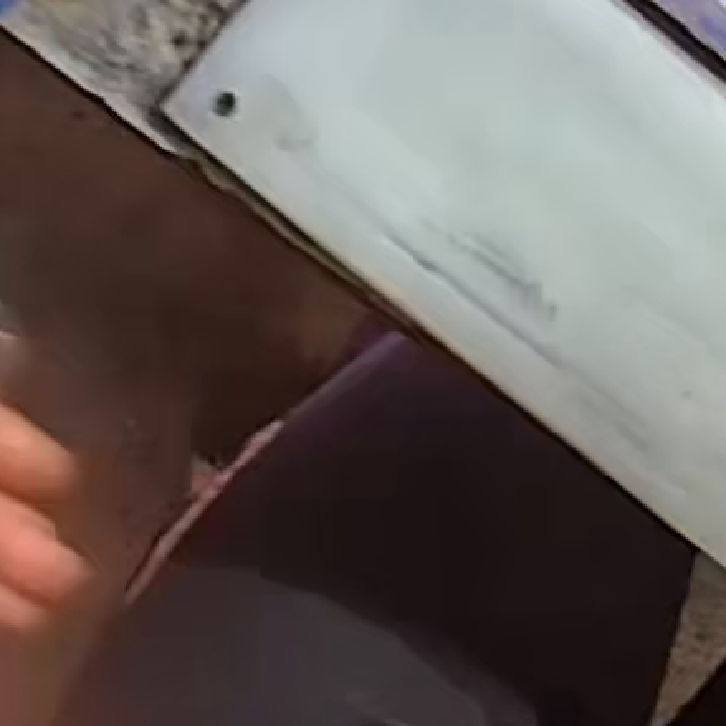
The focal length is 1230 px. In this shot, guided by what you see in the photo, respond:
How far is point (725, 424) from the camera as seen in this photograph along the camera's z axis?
30.6cm

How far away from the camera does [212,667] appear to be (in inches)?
16.77

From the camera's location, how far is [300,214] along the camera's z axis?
0.298 meters

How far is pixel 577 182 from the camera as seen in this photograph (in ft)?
0.989

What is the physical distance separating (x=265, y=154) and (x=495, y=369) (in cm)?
7.7

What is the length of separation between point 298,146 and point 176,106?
31 millimetres

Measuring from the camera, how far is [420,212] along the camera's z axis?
0.299 metres

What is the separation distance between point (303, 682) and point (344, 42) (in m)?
0.223

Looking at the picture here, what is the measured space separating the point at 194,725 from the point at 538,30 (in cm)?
25.8

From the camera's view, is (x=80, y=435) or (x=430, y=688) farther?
(x=80, y=435)

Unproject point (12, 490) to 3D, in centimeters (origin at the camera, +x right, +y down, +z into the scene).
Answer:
(-7.4, 2.7, 26.5)

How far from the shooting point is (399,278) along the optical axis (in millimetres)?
300

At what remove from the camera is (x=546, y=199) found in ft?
0.986

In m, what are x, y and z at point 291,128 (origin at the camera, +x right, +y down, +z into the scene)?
(-0.017, -0.057, 0.295)

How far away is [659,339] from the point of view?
305mm

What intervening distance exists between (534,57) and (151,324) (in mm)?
618

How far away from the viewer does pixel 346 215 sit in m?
0.298

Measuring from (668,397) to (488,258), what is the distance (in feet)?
0.187

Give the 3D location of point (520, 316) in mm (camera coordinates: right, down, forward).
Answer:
(39, -12, 302)
